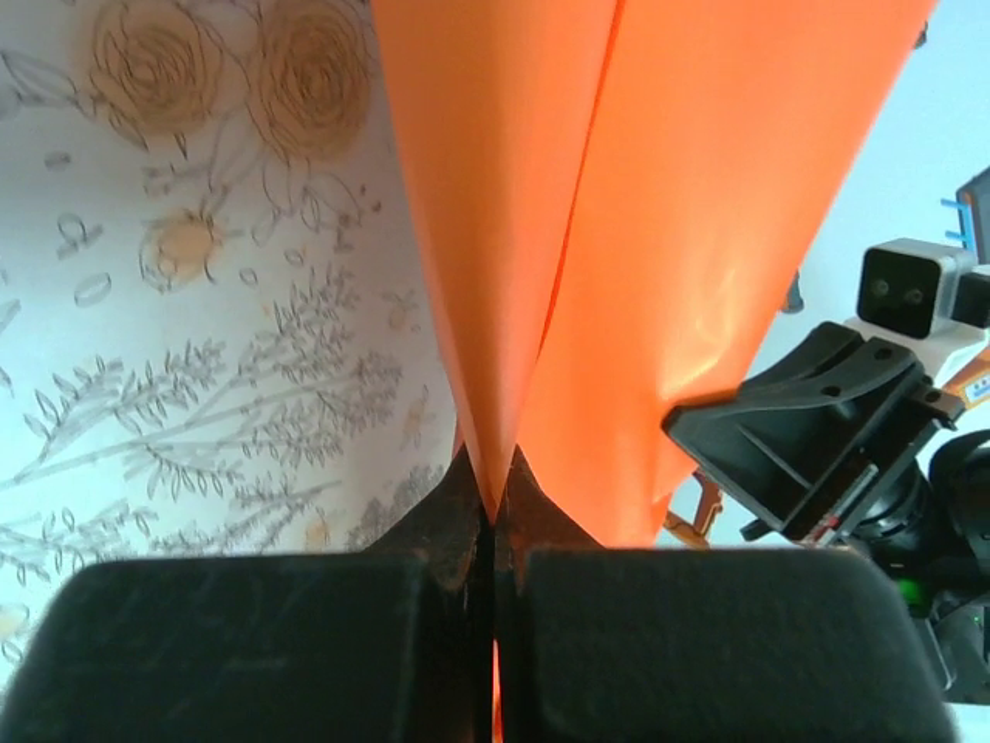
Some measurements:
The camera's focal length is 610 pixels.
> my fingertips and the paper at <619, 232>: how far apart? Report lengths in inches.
3.4 inches away.
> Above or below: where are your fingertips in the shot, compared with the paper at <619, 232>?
The fingertips appear below the paper at <619, 232> in the shot.
